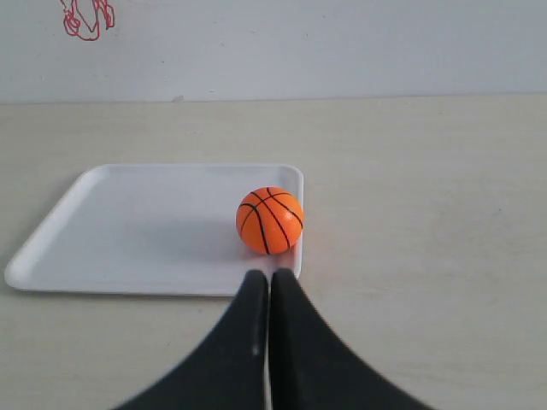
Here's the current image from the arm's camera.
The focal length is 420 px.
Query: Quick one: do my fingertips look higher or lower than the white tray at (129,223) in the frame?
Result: Lower.
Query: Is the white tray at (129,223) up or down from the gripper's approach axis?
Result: down
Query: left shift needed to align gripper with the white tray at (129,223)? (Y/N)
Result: Y.
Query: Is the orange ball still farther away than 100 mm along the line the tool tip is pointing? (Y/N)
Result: Y.
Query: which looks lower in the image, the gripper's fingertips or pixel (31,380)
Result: Pixel (31,380).
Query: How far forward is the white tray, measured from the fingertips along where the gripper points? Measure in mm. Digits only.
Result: 298
